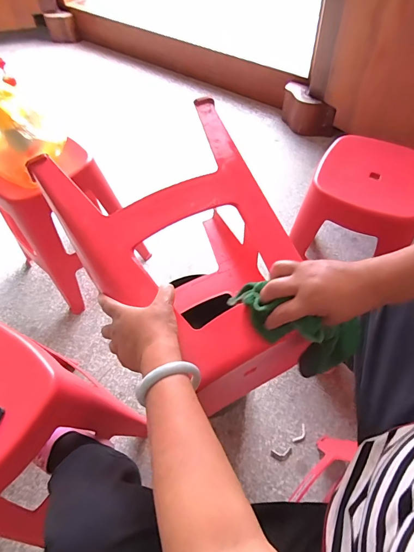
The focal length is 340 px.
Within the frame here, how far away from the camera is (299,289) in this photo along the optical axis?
0.41m

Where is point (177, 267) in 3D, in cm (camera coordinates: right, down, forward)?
(-11.5, -3.6, 134.7)

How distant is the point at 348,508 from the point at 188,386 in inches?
8.09

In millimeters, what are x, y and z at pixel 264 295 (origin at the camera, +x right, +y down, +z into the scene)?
(74, 26, 438)

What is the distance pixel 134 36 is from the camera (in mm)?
2327

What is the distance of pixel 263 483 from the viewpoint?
0.91m

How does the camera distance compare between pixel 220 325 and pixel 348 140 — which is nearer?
pixel 220 325

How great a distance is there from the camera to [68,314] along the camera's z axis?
4.030 ft

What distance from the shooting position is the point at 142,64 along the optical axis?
2408 millimetres

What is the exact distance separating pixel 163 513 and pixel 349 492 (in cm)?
21.7

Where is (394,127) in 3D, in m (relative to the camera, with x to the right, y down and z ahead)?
(0.805, -0.641, 1.462)

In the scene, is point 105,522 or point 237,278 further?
point 237,278

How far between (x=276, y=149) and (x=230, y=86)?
0.58m

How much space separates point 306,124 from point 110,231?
61.21 inches

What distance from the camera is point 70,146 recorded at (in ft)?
3.36

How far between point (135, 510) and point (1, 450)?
0.34 meters

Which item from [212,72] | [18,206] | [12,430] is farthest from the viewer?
[212,72]

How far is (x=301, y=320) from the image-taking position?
41.8cm

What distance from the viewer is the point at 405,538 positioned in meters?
0.22

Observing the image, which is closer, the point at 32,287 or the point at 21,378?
the point at 21,378

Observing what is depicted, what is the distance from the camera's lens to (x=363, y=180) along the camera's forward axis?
34.98 inches

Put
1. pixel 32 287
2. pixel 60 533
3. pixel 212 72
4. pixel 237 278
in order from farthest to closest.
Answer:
pixel 212 72 → pixel 32 287 → pixel 237 278 → pixel 60 533

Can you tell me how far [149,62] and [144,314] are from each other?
8.281 ft
